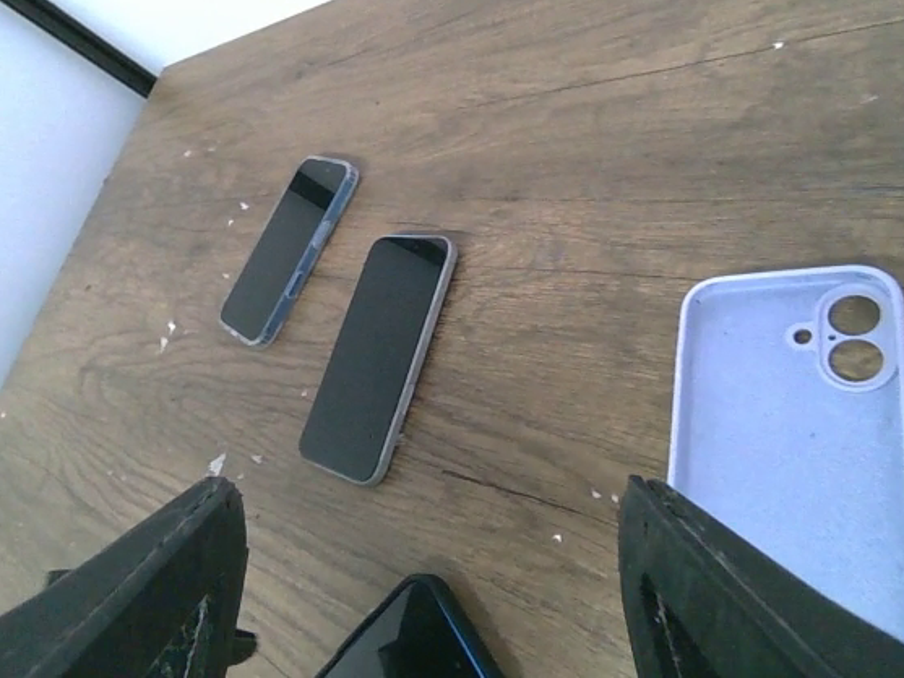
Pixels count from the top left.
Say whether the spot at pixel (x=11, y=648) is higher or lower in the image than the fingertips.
lower
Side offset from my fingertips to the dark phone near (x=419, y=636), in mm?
left 4
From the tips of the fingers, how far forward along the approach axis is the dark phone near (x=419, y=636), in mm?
113
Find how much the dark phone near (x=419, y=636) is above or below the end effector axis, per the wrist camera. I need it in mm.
down 182
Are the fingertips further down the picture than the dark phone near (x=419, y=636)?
no
